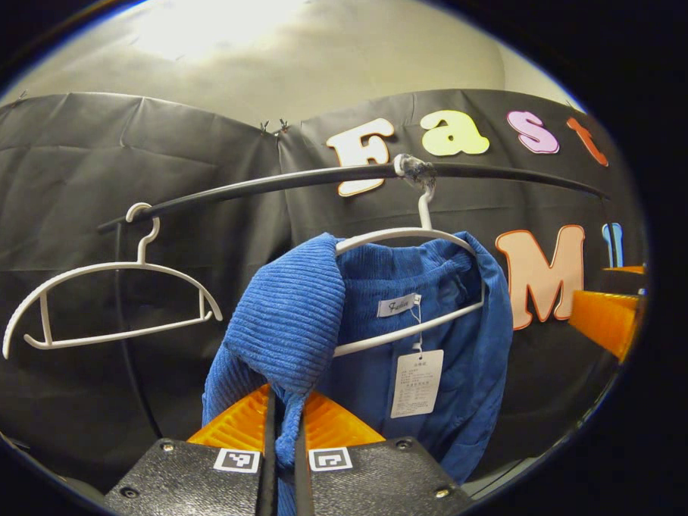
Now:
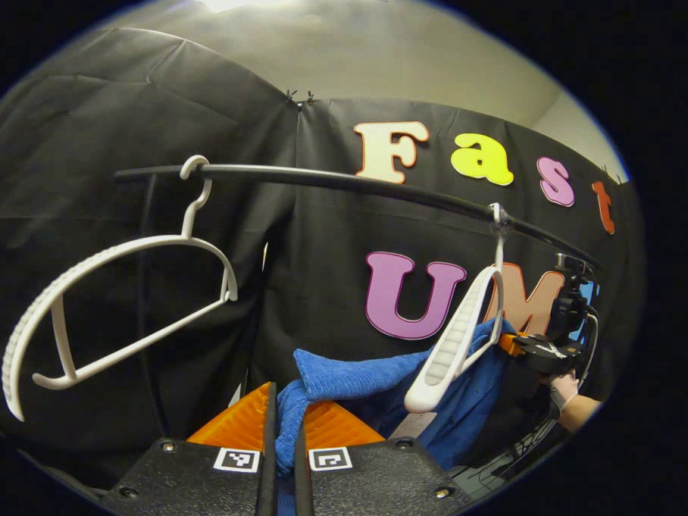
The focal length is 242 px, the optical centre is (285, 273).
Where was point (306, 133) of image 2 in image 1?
[288, 161]
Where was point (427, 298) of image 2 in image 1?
hidden
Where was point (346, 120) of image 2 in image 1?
[318, 138]
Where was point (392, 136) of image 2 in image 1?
[362, 139]
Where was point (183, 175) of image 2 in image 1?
[128, 217]
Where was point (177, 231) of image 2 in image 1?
[180, 270]
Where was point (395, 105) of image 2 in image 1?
[356, 109]
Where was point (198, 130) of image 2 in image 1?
[179, 180]
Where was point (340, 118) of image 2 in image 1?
[313, 137]
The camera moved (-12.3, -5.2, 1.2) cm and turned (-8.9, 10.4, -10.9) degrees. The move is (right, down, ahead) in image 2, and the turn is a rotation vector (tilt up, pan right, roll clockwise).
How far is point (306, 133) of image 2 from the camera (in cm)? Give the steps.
Match in image 1: (288, 161)
Lens distortion: too large to triangulate
Depth ≈ 88.4 cm
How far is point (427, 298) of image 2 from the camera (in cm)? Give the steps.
Match in image 1: hidden, so can't triangulate
Depth ≈ 61.5 cm
